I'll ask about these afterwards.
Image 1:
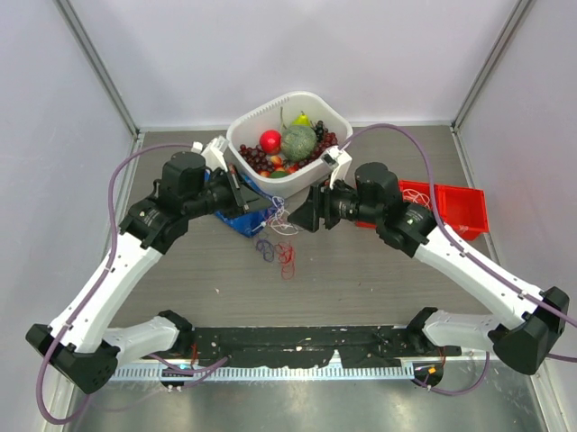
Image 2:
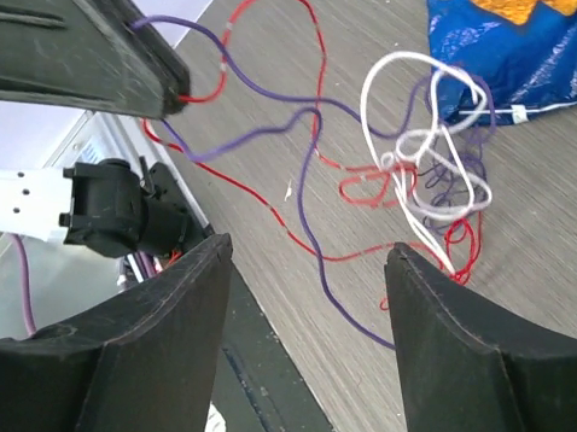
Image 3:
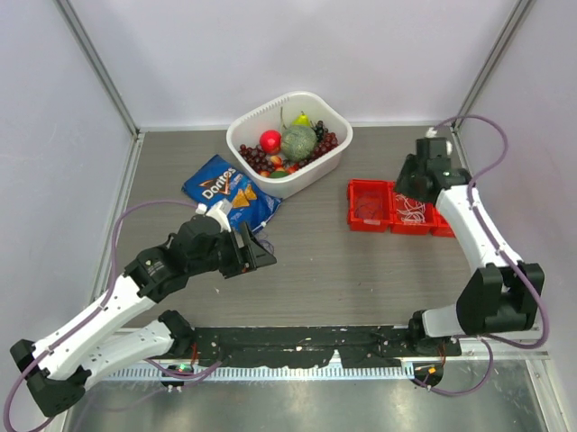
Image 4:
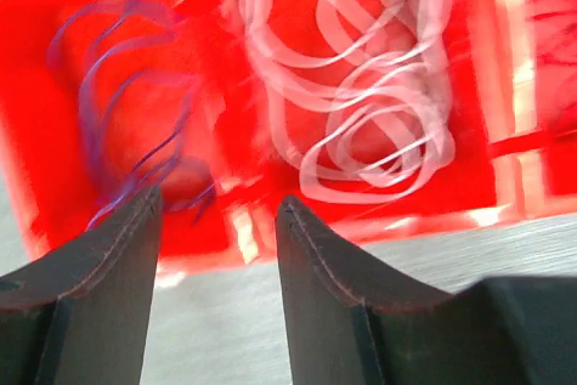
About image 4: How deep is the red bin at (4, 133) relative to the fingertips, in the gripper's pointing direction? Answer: 0.078m
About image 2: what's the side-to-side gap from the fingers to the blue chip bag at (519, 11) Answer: 0.170m right
